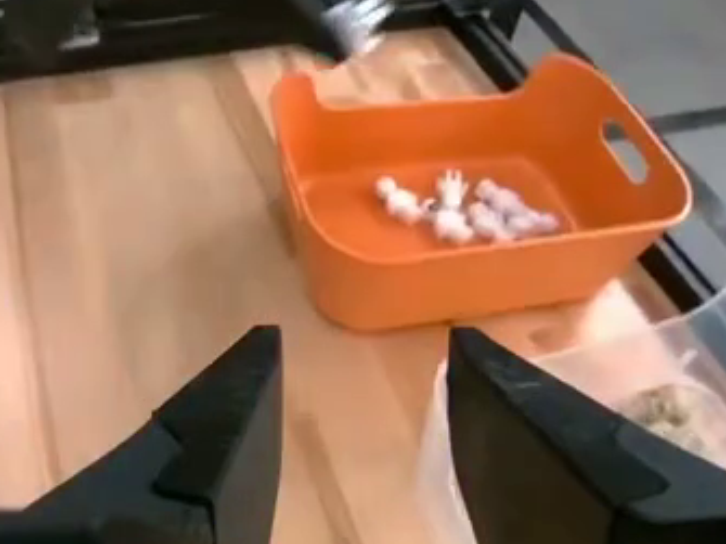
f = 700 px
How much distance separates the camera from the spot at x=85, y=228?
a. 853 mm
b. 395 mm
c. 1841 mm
b
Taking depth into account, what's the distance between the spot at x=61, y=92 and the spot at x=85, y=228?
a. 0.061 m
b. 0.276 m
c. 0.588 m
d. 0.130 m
d
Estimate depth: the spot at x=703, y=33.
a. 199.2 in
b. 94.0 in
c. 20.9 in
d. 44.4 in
b
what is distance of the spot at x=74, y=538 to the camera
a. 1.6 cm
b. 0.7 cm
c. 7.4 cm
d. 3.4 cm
d
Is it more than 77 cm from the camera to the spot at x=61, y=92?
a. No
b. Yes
a
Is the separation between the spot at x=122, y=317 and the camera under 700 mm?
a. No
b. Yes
b
